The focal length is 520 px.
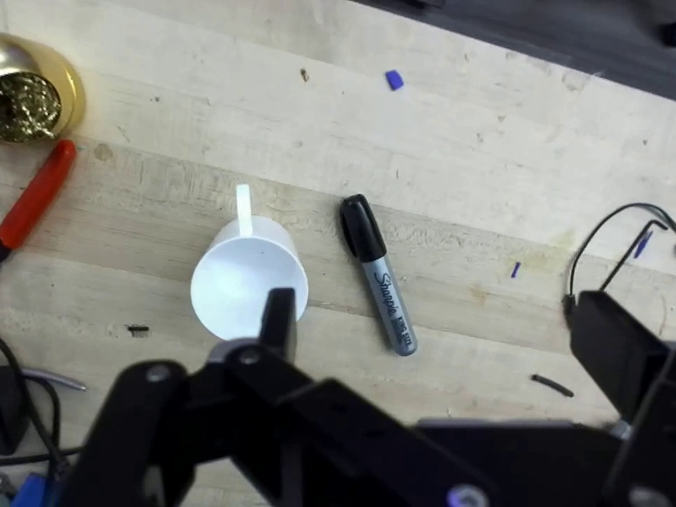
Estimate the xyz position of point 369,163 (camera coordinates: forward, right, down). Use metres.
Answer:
(0.398, 0.024, -0.069)

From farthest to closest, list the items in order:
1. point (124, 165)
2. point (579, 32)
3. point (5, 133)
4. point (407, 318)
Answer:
1. point (579, 32)
2. point (407, 318)
3. point (124, 165)
4. point (5, 133)

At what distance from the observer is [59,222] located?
381 millimetres

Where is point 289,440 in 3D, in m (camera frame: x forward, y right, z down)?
(0.094, -0.009, 0.034)

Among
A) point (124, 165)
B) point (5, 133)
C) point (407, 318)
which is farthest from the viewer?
point (407, 318)

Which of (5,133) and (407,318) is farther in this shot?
(407,318)

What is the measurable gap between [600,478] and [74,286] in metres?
0.40

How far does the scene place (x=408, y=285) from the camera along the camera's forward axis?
0.43 m

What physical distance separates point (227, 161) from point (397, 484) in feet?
1.11

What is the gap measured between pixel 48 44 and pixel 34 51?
4.0cm

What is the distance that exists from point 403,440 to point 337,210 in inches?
12.95

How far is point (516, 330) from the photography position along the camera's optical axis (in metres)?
0.46

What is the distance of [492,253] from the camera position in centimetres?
43.2

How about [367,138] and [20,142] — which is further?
[367,138]

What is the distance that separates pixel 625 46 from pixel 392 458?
156.1cm

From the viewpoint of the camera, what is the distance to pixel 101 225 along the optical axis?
385 mm

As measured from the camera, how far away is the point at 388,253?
0.42 meters

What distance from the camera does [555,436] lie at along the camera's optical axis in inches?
3.71

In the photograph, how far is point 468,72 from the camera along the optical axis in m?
0.39

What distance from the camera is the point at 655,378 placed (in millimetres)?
121

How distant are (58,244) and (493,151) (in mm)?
339

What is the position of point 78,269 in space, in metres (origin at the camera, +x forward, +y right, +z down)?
(0.392, -0.196, 0.012)

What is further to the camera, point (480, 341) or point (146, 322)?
point (480, 341)
